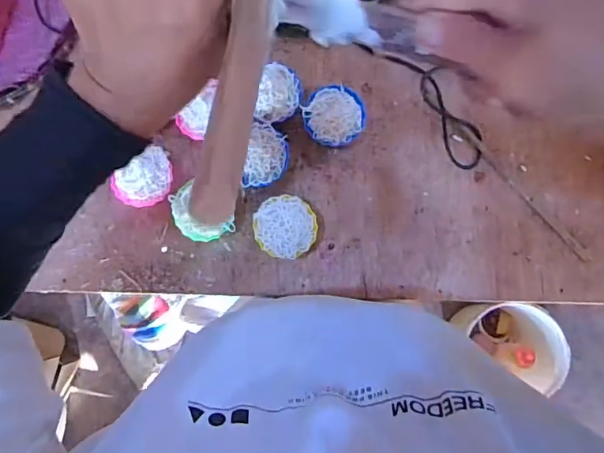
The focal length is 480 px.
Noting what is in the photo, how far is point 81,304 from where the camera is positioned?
4.428 ft

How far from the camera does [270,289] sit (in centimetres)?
48.8

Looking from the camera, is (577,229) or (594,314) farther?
(594,314)

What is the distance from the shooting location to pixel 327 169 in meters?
0.503

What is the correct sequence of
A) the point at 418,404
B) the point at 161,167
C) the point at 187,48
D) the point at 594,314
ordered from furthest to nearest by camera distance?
the point at 594,314
the point at 161,167
the point at 418,404
the point at 187,48

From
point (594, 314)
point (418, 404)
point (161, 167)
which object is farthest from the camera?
point (594, 314)

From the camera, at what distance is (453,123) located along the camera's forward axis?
505 mm

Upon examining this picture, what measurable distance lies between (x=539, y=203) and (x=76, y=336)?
1250mm

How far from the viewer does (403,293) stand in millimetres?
487

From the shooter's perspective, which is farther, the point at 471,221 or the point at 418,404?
the point at 471,221

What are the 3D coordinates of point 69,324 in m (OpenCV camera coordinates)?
(-0.660, 0.278, 1.331)

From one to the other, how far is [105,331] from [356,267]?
1.012 meters

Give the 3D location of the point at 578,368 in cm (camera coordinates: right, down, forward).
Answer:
(72.3, 37.2, 128.7)

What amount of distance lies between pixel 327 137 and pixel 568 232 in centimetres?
25.9

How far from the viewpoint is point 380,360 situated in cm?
30.5

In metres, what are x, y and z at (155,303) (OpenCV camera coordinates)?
(-0.378, 0.198, 1.217)

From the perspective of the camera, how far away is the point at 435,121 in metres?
0.503

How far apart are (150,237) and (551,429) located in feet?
1.261

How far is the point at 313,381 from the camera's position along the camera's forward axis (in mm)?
299

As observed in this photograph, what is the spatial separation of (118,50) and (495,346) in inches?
47.94

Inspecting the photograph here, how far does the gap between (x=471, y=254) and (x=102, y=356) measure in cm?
114.5

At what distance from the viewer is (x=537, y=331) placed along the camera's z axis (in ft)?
3.868
